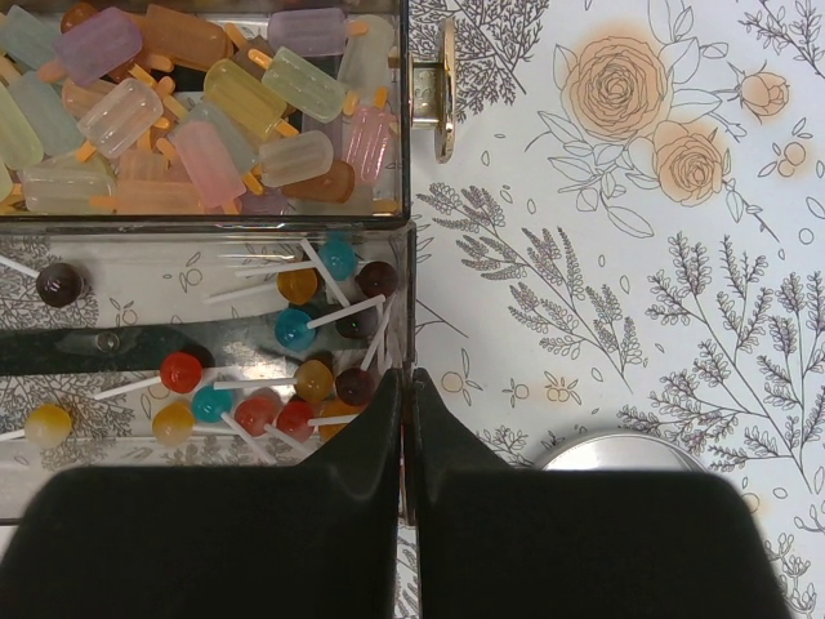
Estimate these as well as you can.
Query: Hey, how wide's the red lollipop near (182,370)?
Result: Close to 14 mm.
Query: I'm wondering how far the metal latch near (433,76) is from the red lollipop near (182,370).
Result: The distance is about 134 mm.
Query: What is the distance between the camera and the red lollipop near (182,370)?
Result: Depth: 183 mm.
